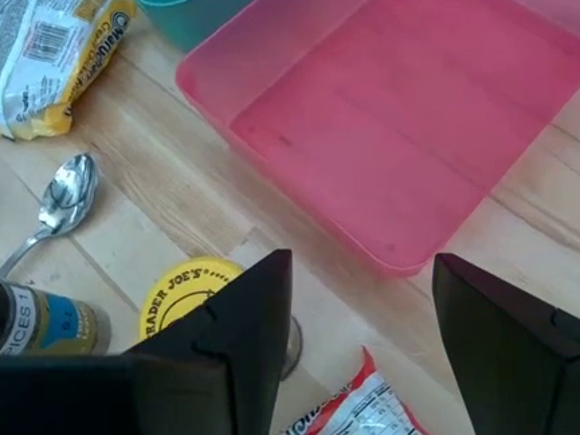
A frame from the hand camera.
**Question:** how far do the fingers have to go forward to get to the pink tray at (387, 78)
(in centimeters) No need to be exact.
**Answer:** 24 cm

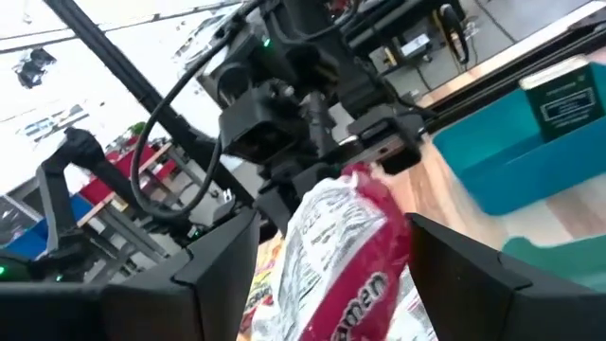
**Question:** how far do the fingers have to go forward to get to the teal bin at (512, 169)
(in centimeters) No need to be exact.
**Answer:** 19 cm

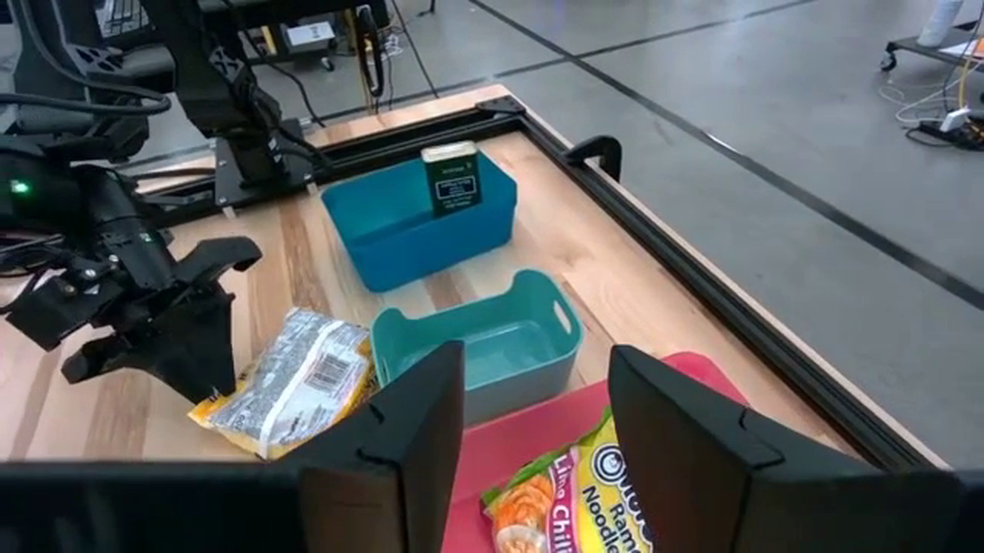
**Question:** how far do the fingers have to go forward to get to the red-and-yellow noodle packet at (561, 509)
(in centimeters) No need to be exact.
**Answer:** 12 cm

